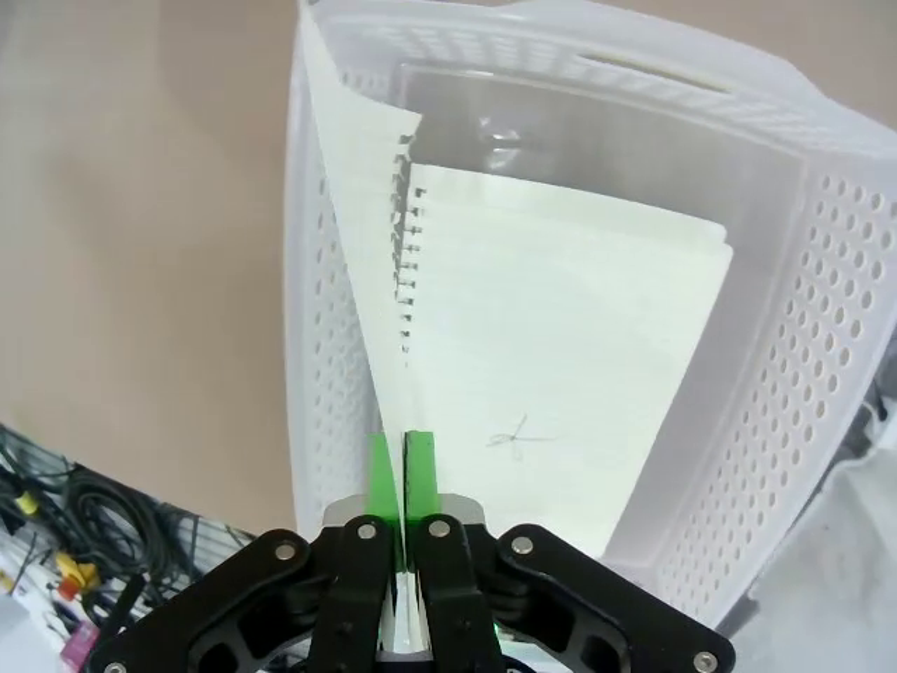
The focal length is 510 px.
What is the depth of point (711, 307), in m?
0.214
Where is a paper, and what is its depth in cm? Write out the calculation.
Pixel: (555, 328)
Edges: (412, 334), (675, 393)
Size in the image = sqrt((675 - 412)**2 + (393 - 334)**2) = 270 px
True size ~ 13.3 cm
Distance = focal length * true size / size in the image = 510 * 13.3 / 270 = 25.1 cm
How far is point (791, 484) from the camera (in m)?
0.171
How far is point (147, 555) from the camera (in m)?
0.590
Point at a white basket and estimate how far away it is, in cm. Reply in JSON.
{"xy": [614, 101], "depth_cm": 18.2}
